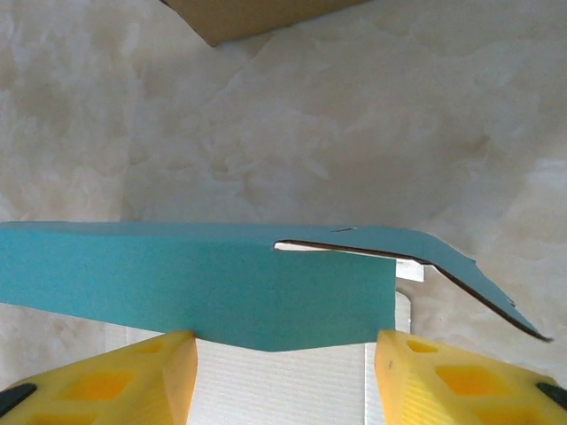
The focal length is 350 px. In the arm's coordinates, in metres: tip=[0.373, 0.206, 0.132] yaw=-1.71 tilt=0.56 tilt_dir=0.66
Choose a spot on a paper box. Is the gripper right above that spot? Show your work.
Paper box: pixel (267, 288)
Spot straight below the gripper: (286, 347)
Offset right in the picture ≈ -0.001 m
Offset up in the picture ≈ 0.019 m
Picture right, in the arm's axes = (cos(yaw), sin(yaw)) = (cos(-1.71), sin(-1.71)) = (-0.139, -0.990)
Picture up, in the arm's axes = (-sin(yaw), cos(yaw)) = (0.990, -0.139)
Move = offset right × picture right + offset up × picture up = -0.001 × (-0.139, -0.990) + 0.019 × (0.990, -0.139) = (0.019, -0.002) m
New position = tip + move = (0.373, 0.206) + (0.019, -0.002) = (0.392, 0.204) m
Distance to move = √(0.019² + (-0.002)²) = 0.019 m
Lined up (within 0.02 m)? 0.019 < 0.02, so yes
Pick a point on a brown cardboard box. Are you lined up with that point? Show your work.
Brown cardboard box: pixel (221, 21)
Spot straight below the gripper: (286, 347)
Offset right in the picture ≈ -0.082 m
Offset up in the picture ≈ 0.142 m
Picture right, in the arm's axes = (cos(yaw), sin(yaw)) = (cos(-1.71), sin(-1.71)) = (-0.139, -0.990)
Picture up, in the arm's axes = (-sin(yaw), cos(yaw)) = (0.990, -0.139)
Move = offset right × picture right + offset up × picture up = -0.082 × (-0.139, -0.990) + 0.142 × (0.990, -0.139) = (0.152, 0.061) m
New position = tip + move = (0.373, 0.206) + (0.152, 0.061) = (0.525, 0.267) m
Distance to move = √(0.152² + 0.061²) = 0.164 m
Lined up (within 0.02 m)? 0.164 ≥ 0.02, so no
